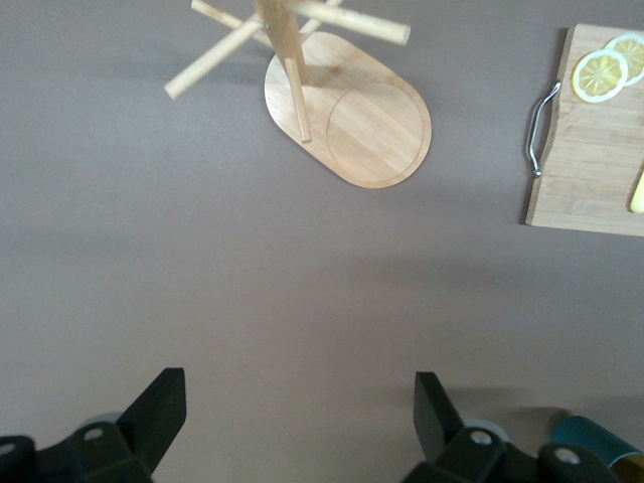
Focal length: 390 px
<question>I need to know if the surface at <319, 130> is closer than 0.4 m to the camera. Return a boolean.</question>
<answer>False</answer>
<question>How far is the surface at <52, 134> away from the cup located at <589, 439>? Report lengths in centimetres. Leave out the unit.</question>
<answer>80.6</answer>
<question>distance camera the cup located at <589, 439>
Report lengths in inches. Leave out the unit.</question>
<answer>20.4</answer>
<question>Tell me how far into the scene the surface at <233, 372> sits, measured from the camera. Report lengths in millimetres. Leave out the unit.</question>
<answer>564</answer>
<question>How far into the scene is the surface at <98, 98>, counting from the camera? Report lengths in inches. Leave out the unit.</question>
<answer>18.9</answer>
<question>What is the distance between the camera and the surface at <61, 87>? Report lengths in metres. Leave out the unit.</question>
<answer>0.476</answer>
